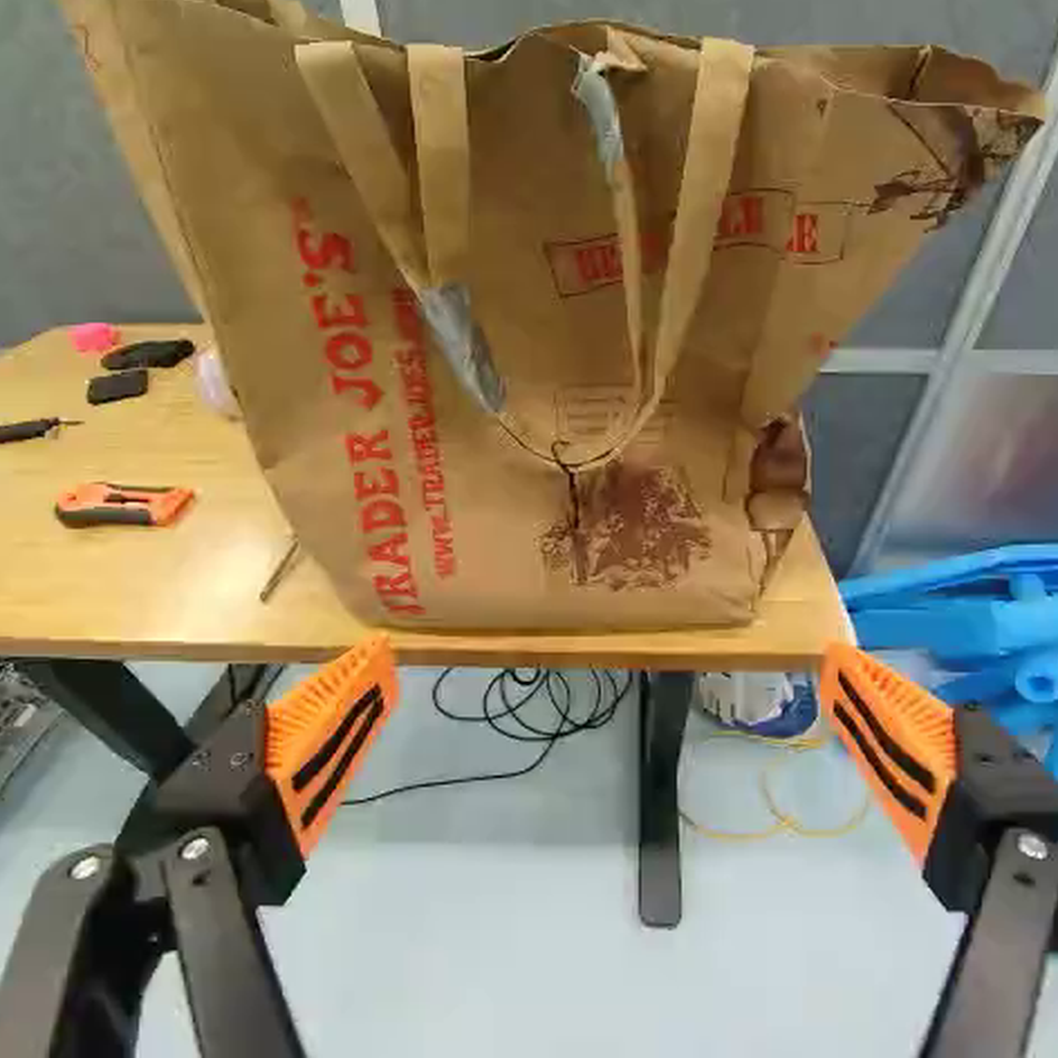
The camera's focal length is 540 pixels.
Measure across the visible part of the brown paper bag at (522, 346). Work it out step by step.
Physical size ≈ 31.6 cm
Edges: (496, 630), (553, 25)
Size in the image = √((553 - 496)² + (630 - 25)²) = 608 px
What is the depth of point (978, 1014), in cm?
7.8
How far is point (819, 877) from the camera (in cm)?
90.0
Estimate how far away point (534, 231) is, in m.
0.258
